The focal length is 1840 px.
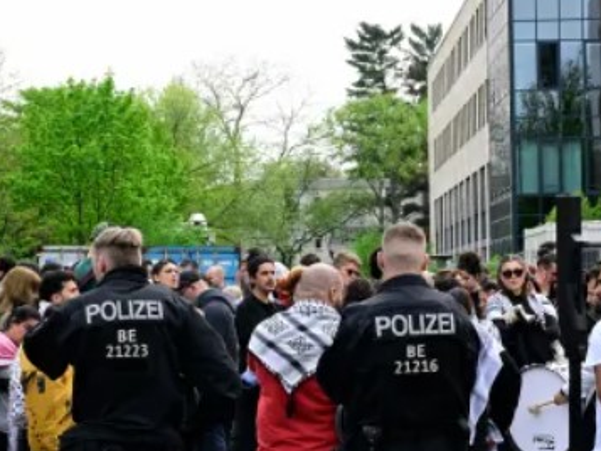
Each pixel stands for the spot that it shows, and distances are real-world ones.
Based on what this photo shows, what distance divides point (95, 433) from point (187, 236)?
7039 centimetres

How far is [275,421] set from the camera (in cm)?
885

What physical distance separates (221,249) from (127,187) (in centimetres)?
1968

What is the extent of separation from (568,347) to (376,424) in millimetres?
2541

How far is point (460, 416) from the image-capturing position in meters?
7.87

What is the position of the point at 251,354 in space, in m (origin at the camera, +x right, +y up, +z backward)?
(-0.24, -0.64, -9.07)

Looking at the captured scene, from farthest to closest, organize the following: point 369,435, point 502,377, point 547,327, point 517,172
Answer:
point 517,172 > point 547,327 > point 502,377 > point 369,435

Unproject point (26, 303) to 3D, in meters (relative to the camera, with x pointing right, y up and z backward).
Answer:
(-1.76, -0.50, -11.67)

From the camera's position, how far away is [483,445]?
870 cm

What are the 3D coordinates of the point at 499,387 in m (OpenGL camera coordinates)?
(1.06, -0.87, -9.91)

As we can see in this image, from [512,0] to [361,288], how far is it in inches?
2237

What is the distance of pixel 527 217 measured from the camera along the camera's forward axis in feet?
226

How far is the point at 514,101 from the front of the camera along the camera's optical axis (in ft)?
224

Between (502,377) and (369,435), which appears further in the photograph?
(502,377)

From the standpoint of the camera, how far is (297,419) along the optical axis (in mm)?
8799

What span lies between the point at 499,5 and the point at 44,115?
18094 millimetres

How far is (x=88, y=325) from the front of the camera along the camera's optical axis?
7806mm

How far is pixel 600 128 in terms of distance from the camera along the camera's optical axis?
67585 mm

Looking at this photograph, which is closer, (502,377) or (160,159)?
(502,377)

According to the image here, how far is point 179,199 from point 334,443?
228 feet

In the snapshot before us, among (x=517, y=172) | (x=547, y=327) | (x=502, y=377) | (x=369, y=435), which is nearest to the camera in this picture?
(x=369, y=435)

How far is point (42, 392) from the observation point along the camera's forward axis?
1019cm
